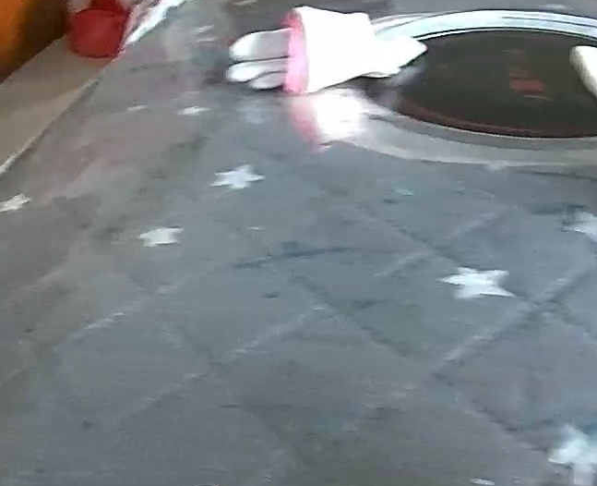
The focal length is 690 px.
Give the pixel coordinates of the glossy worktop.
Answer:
[357, 325]

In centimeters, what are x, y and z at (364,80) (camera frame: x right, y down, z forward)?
(4.2, -11.0, 45.7)

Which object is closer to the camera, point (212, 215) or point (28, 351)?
point (28, 351)

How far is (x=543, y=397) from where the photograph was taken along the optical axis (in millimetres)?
204

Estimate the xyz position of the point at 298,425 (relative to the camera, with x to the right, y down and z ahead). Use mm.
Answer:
(-1, 57, 212)

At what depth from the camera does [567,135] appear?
360 mm

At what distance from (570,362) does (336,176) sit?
0.168 m

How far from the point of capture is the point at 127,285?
0.958 ft

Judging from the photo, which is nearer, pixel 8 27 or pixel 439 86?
pixel 439 86

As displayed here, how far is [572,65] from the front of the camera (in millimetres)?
460

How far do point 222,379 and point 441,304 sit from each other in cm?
8.5

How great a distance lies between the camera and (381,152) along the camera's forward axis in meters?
0.363

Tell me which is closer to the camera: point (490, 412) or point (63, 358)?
point (490, 412)

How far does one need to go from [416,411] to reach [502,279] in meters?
0.076

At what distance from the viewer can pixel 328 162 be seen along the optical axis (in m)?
0.361

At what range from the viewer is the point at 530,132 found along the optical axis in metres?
0.368

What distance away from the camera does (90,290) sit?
0.293 m
